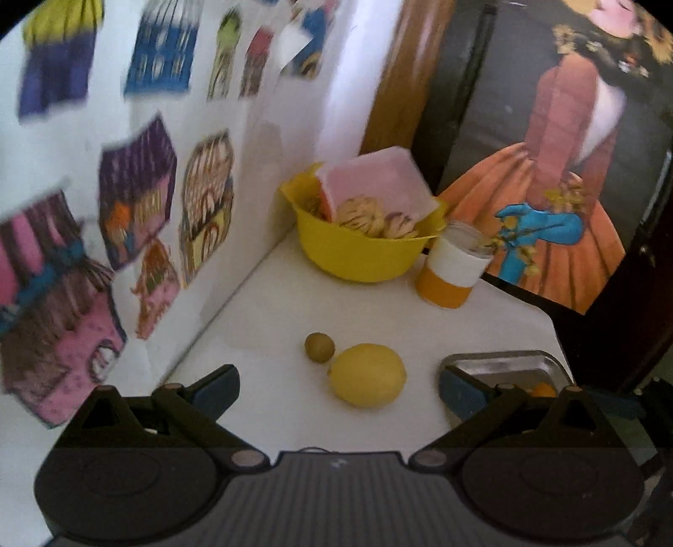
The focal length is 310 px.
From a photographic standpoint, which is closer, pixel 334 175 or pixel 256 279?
pixel 334 175

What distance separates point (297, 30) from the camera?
0.20m

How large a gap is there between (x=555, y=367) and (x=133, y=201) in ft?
1.52

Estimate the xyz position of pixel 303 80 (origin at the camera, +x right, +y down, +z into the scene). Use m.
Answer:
(-0.040, -0.240, 0.294)

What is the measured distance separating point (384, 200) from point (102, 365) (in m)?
0.34

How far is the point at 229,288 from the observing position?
1.031 feet

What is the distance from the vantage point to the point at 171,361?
22.6 centimetres

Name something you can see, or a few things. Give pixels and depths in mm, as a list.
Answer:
- yellow bowl (361, 248): 332 mm
- tray (500, 364): 331 mm
- small brown kiwi (319, 347): 281 mm
- yellow lemon (366, 375): 236 mm
- orange-and-white jar (452, 269): 373 mm

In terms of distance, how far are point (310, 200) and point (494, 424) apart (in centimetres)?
37.9

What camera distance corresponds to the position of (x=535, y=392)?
0.29 m

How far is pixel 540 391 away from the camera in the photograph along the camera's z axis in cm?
28.7

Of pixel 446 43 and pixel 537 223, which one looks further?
pixel 537 223

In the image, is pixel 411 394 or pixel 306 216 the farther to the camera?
pixel 306 216

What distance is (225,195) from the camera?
8.95 inches

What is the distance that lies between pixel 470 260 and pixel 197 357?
32.1 centimetres

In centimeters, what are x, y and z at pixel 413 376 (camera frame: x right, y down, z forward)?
(7.7, 8.6, 30.5)

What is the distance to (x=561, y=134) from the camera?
0.51m

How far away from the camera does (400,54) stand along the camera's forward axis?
35.0 cm
